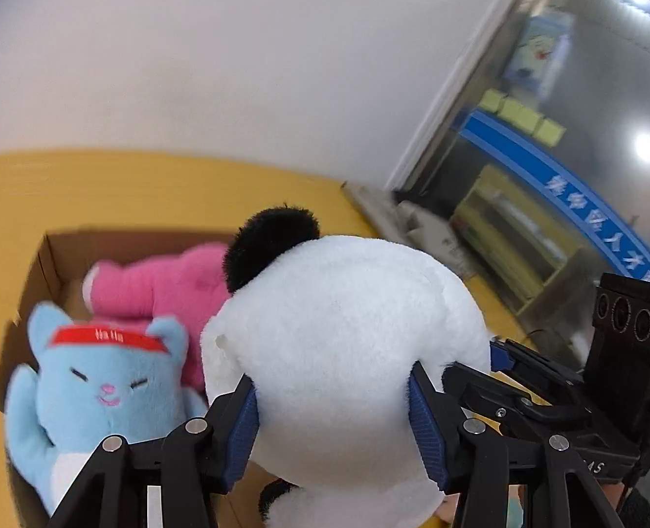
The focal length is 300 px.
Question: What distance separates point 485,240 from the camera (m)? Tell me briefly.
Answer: It's about 0.869 m away.

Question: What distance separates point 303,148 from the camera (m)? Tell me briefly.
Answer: It's about 0.832 m away.

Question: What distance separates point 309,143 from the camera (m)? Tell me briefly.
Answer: It's about 0.831 m away.

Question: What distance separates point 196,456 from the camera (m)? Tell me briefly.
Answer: It's about 0.059 m away.

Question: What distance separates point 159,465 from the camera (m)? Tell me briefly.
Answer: It's about 0.058 m away.

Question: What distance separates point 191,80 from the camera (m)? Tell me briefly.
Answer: It's about 0.553 m away.

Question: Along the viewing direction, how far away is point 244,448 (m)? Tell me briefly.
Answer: Looks like 0.077 m.

